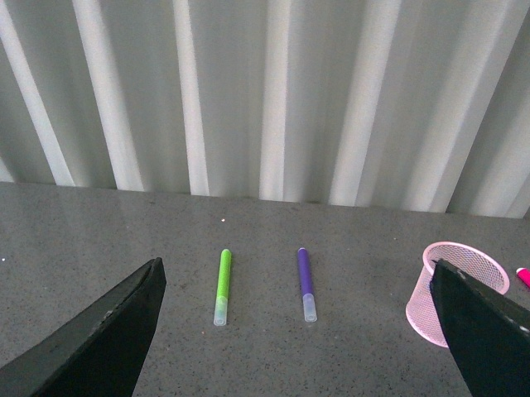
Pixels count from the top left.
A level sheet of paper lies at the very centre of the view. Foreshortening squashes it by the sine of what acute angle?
about 30°
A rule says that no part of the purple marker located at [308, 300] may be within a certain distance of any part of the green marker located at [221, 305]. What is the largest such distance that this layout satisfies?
about 10 centimeters
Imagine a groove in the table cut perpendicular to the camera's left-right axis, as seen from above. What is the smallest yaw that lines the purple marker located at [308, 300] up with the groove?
about 1°
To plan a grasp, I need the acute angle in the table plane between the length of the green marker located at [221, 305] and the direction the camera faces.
about 3°
